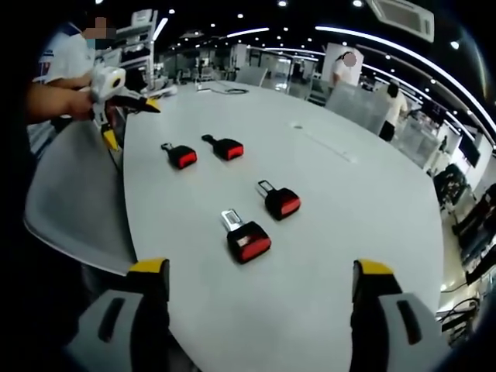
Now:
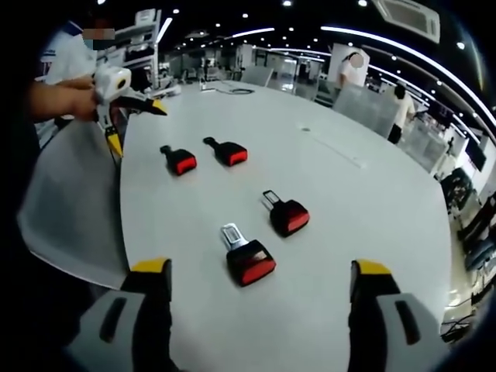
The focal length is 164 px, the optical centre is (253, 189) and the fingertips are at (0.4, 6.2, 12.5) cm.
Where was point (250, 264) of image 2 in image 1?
[248, 242]
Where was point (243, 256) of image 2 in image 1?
[242, 235]
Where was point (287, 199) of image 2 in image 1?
[280, 187]
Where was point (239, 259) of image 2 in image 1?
[239, 238]
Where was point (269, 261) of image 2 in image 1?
[265, 239]
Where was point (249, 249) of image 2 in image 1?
[247, 229]
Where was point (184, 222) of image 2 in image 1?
[187, 210]
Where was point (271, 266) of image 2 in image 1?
[267, 243]
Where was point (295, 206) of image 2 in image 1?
[288, 193]
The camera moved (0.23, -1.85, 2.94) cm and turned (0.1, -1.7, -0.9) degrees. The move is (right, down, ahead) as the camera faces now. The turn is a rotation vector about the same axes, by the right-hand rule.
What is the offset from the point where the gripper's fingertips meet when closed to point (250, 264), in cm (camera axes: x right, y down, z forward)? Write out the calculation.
Match in image 1: (248, 242)
Lens distortion: too large to triangulate
Depth by eye ≈ 17.9 cm
Right of the camera ≈ -0.4 cm
Down from the camera ≈ 8.8 cm
From the fingertips = (right, down, depth) − fingertips = (-0.4, 8.8, 17.9) − (0.4, 6.2, 12.5) = (-0.8, 2.6, 5.4) cm
Is that point where the fingertips would close? no
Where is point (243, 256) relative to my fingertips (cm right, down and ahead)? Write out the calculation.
Match in image 1: (242, 235)
Lens distortion: too large to triangulate
Depth by eye ≈ 18.7 cm
Right of the camera ≈ -1.2 cm
Down from the camera ≈ 8.0 cm
From the fingertips = (right, down, depth) − fingertips = (-1.2, 8.0, 18.7) − (0.4, 6.2, 12.5) = (-1.6, 1.8, 6.2) cm
Is that point where the fingertips would close? no
